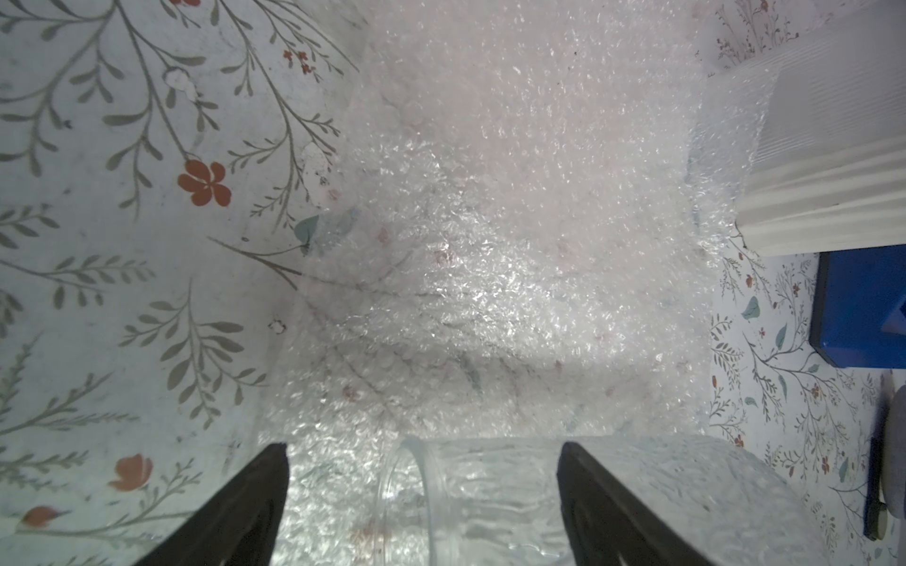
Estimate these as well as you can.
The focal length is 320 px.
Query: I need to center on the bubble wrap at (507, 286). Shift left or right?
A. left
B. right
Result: B
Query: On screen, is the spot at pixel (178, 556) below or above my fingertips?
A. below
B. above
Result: A
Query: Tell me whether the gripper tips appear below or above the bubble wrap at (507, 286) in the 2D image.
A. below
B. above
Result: A
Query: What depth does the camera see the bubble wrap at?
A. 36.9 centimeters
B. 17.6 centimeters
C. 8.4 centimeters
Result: B
